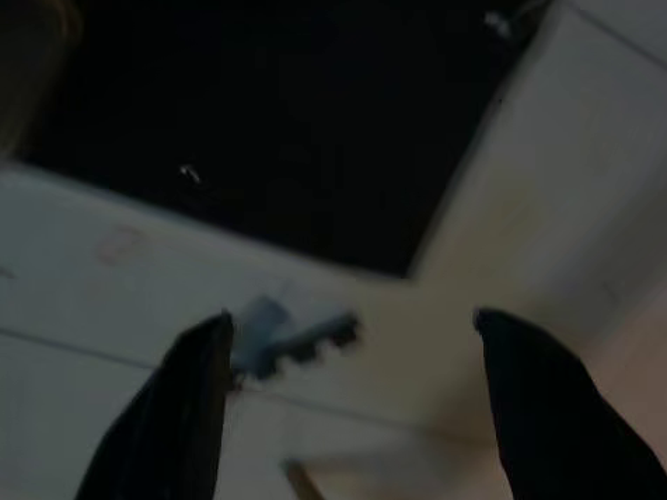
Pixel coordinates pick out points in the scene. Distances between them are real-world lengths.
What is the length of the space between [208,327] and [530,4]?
581mm

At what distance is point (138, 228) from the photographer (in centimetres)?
56.7

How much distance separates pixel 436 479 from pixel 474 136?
51.2 centimetres

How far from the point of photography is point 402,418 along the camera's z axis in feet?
2.60

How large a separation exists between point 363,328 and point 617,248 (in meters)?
0.40

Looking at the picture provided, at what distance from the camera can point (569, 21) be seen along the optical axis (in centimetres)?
62.3

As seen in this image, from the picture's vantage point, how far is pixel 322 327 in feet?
2.29

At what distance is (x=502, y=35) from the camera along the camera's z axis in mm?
576

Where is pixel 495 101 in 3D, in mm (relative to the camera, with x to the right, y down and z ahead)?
(173, -159, 615)

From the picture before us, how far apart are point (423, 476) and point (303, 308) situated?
1.152 feet

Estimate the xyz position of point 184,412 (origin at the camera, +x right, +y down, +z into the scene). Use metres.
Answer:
(-0.021, 0.023, 0.080)

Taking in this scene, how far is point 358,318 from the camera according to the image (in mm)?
705

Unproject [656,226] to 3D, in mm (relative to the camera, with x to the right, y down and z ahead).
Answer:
(468, -35, 839)

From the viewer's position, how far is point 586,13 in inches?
24.93

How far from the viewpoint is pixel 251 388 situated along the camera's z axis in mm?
710

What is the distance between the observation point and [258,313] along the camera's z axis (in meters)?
0.66

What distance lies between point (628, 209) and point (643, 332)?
19.5 centimetres
